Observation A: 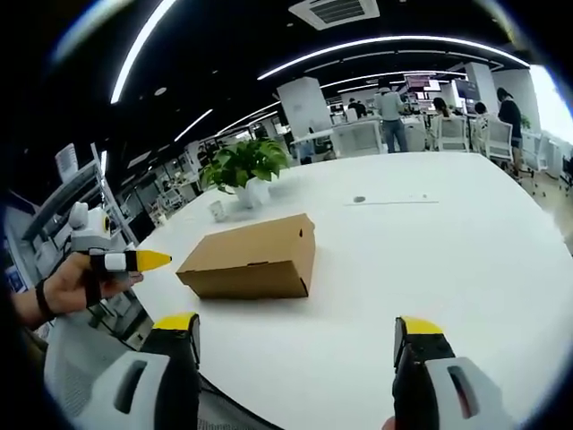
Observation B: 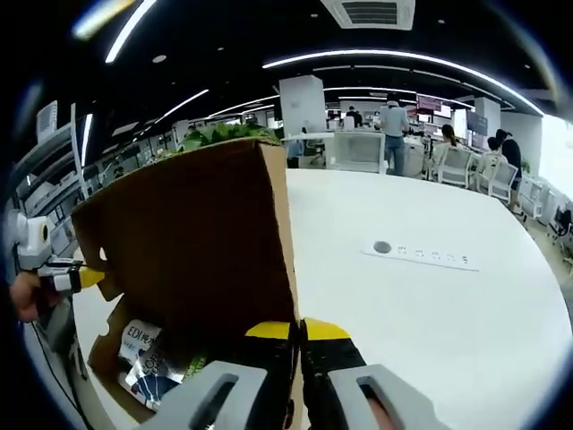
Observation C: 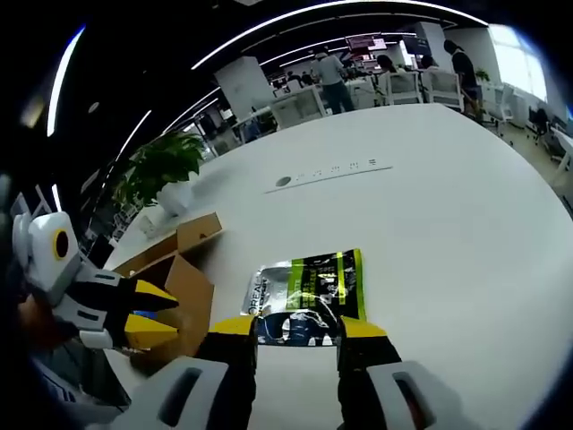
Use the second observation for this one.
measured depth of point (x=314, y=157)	167.4 inches
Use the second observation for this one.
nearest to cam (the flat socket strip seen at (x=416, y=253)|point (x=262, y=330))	point (x=262, y=330)
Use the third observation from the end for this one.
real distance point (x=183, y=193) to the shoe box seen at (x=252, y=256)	219.6 inches
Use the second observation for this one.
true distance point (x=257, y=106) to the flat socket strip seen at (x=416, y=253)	233.4 inches
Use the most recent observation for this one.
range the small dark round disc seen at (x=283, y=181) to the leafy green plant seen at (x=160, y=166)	17.4 inches
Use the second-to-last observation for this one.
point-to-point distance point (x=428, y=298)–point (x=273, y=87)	239.1 inches
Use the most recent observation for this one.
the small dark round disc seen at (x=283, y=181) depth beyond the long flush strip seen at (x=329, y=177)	2.6 inches
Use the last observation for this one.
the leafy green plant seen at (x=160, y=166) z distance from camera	19.5 inches
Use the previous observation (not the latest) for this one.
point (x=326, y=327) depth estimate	3.7 inches
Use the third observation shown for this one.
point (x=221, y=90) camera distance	156.9 inches
